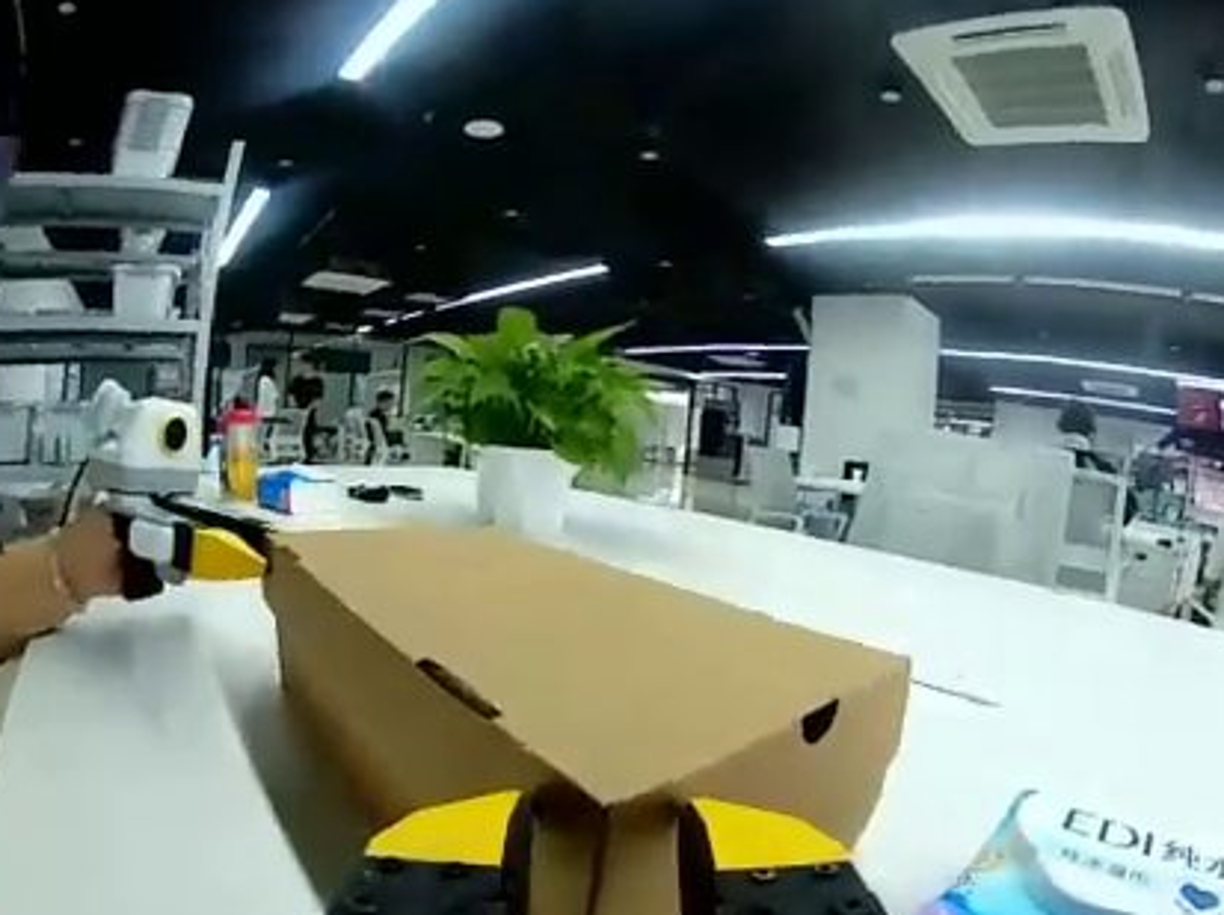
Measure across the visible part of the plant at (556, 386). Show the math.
Real size: about 32.9 cm
Edges: (438, 358), (651, 410)
Size in the image = sqrt((651 - 438)^2 + (410 - 358)^2) = 219 px
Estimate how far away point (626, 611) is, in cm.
22.0
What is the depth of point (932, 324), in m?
5.042
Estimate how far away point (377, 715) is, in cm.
18.4
